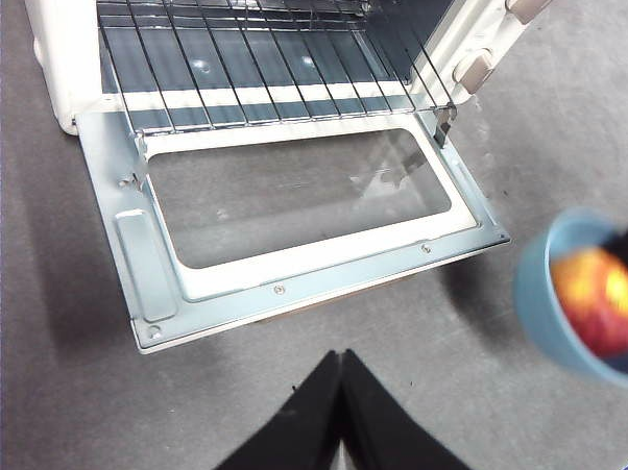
<question>sideways move needed to align with the apple at <601, 300>?
[1] 18.2 cm left
[2] 18.2 cm right</question>
<answer>2</answer>
<question>Measure how far the blue bowl at <576, 229> is from the gripper's fingertips.
[1] 30.2 cm
[2] 83.4 cm
[3] 42.4 cm
[4] 59.4 cm</question>
<answer>1</answer>
<question>Determine if the end effector, advanced 8 cm along its pointing direction, would still be short of the apple at <601, 300>.
[1] Yes
[2] No</question>
<answer>1</answer>
